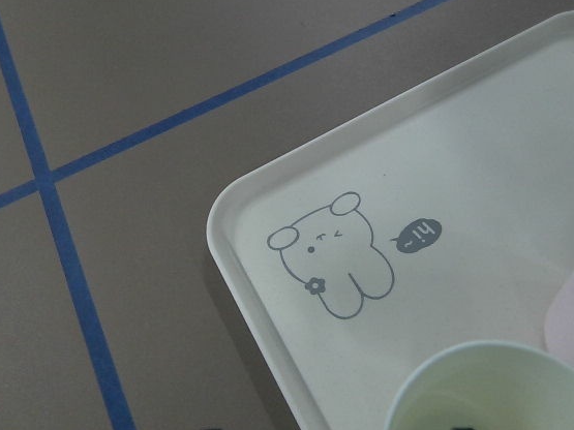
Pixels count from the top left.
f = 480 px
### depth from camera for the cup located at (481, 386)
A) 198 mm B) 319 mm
A

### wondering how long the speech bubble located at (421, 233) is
28 mm.

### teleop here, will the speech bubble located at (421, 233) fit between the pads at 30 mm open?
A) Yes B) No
A

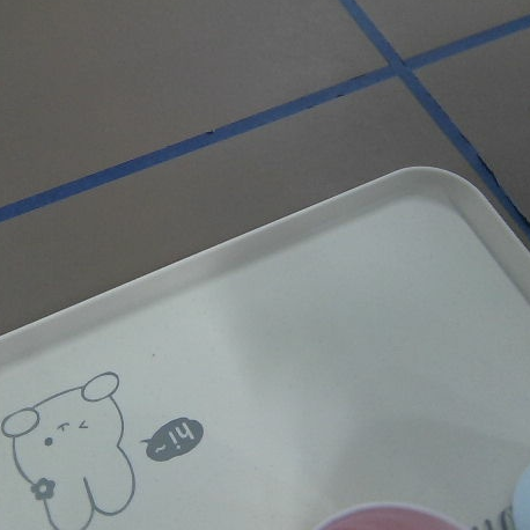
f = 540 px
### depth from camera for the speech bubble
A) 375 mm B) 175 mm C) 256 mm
C

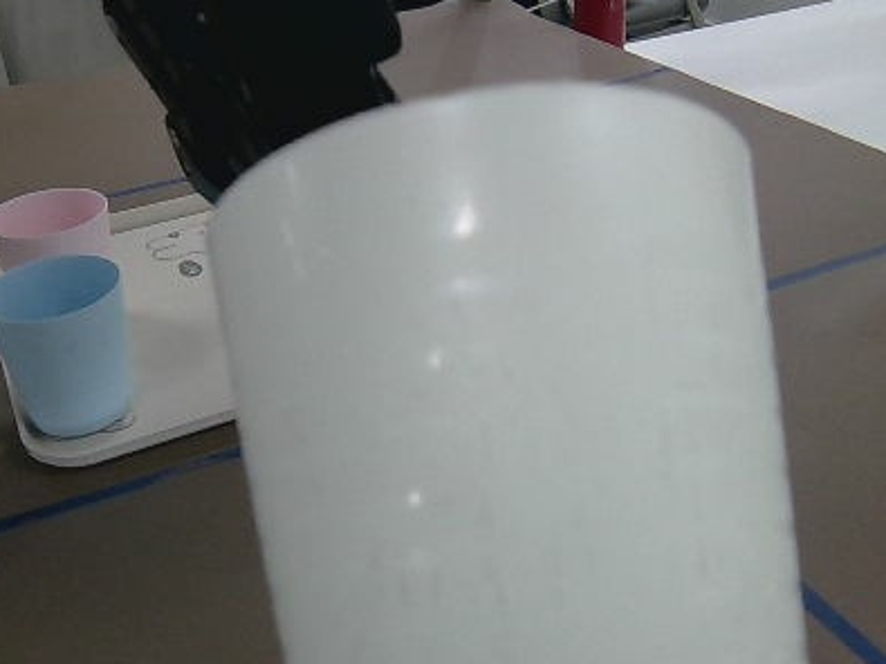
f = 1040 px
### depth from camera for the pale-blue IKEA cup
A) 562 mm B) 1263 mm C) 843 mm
A

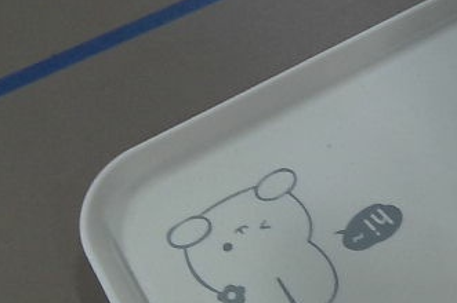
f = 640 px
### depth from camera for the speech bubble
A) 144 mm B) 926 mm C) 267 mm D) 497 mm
C

